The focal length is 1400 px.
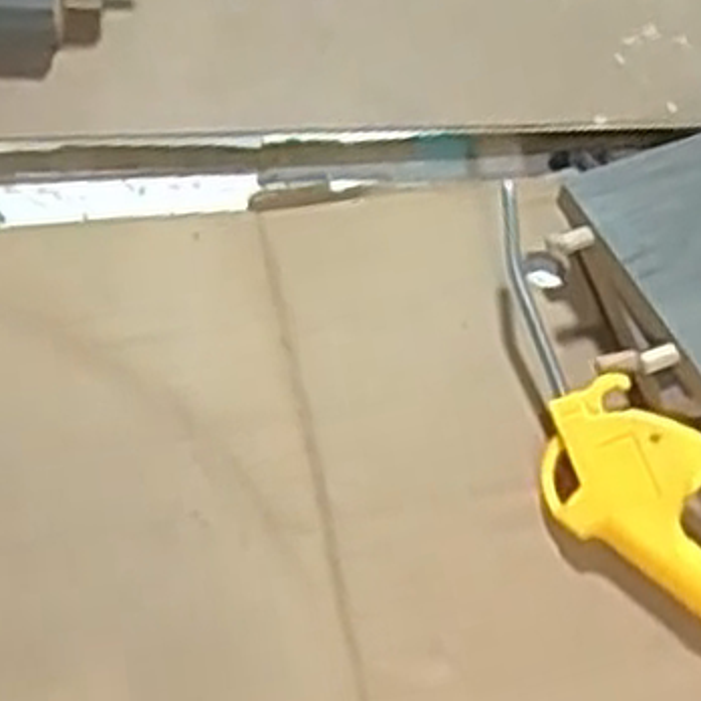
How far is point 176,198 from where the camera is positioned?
650 mm

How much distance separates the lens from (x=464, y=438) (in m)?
0.569

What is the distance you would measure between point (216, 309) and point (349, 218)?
0.267ft

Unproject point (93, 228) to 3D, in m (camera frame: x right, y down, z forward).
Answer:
(-0.112, -0.054, 0.624)

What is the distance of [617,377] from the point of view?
556mm

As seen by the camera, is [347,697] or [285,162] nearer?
[347,697]

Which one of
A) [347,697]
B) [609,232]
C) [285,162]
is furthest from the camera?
[285,162]

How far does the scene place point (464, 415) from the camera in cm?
57.5

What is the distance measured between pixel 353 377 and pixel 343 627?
0.358 ft

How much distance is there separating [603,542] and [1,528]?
222 millimetres

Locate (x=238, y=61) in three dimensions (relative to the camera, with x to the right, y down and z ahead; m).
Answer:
(-0.054, -0.140, 0.674)

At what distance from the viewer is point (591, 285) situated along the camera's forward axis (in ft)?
1.981

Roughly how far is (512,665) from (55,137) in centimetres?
30.6

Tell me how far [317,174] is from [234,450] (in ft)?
0.495

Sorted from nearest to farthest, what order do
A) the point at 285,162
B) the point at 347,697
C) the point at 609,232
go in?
1. the point at 347,697
2. the point at 609,232
3. the point at 285,162

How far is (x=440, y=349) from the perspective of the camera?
59.6 centimetres

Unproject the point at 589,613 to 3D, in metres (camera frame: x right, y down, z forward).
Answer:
(0.089, 0.096, 0.531)

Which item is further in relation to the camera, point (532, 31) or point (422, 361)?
point (532, 31)

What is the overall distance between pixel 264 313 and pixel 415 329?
0.212 feet

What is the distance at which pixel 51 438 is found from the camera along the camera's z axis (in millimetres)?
559

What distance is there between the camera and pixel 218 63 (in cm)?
67.4

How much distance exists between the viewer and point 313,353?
601 mm

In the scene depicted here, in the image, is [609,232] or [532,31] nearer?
[609,232]
